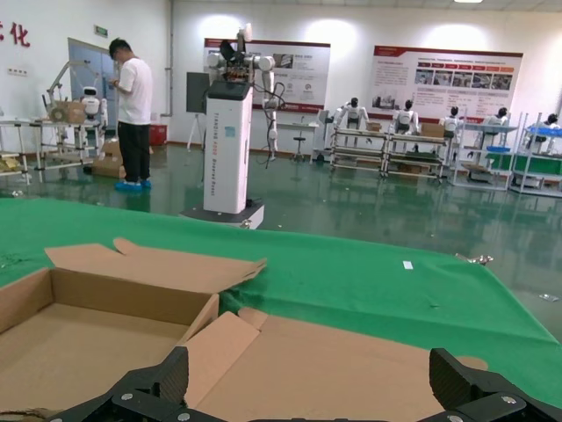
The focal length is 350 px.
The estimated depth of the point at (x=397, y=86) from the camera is 20.4 ft.
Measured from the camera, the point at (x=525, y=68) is 18.9 ft away.
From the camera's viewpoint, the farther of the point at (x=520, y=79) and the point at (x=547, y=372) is the point at (x=520, y=79).
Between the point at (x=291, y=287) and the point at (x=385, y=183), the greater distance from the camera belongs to the point at (x=385, y=183).
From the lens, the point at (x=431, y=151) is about 19.0 ft away.
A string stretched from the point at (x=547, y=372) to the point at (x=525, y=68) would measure 23.1 ft.
